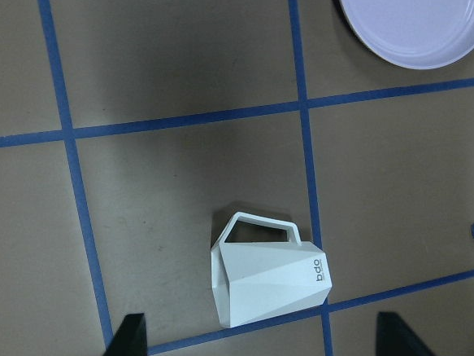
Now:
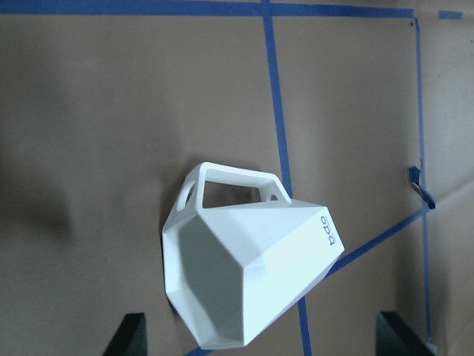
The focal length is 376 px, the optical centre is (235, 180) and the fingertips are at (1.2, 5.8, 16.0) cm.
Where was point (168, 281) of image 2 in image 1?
[213, 281]
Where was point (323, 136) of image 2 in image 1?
[356, 194]
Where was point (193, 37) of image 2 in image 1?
[240, 131]
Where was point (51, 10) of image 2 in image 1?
[157, 126]
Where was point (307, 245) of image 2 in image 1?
[292, 277]
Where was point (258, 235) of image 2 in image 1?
[251, 265]
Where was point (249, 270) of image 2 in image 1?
[234, 284]
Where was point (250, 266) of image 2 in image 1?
[236, 282]
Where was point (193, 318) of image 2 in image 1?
[219, 307]
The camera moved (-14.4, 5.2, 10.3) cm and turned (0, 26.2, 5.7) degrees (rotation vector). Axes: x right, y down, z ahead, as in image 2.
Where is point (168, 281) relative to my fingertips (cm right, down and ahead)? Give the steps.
In image 1: (213, 281)
Lens distortion: small
Without the rotation = (213, 281) rotated by (0, -26.2, -5.7) degrees = (35, 307)
Disparity in x = 35 - 168 = -133 px
Pixels from centre = 35 - 235 = -200 px
Depth = (focal length * move right - pixels from centre * move ahead) / disparity = (376 * (-14.4) - (-200) * 10.3) / (-133) = (-5414.4 - (-2060)) / (-133) = -3354.4 / (-133) = 25.2 cm
Right of the camera = (x - centre x) * depth / focal length = (168 - 235) * 25.2 / 376 = -4.5 cm
Down from the camera = (y - centre y) * depth / focal length = (281 - 180) * 25.2 / 376 = 6.8 cm
Offset = (right, down, depth) - fingertips = (-4.5, 6.8, 25.2) - (1.2, 5.8, 16.0) = (-5.7, 1.0, 9.2) cm
If I closed now, would that point be between the fingertips? no
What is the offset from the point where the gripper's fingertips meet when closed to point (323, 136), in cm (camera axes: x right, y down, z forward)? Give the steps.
In image 1: (356, 194)
Lens distortion: small
Without the rotation = (356, 194) rotated by (0, -26.2, -5.7) degrees = (181, 190)
Disparity in x = 181 - 323 = -142 px
Pixels from centre = 181 - 235 = -54 px
Depth = (focal length * move right - pixels from centre * move ahead) / disparity = (376 * (-14.4) - (-54) * 10.3) / (-142) = (-5414.4 - (-556.2)) / (-142) = -4858.2 / (-142) = 34.2 cm
Right of the camera = (x - centre x) * depth / focal length = (323 - 235) * 34.2 / 376 = 8.0 cm
Down from the camera = (y - centre y) * depth / focal length = (136 - 180) * 34.2 / 376 = -4.0 cm
Offset = (right, down, depth) - fingertips = (8.0, -4.0, 34.2) - (1.2, 5.8, 16.0) = (6.8, -9.8, 18.2) cm
If I closed now, would that point be between the fingertips? no
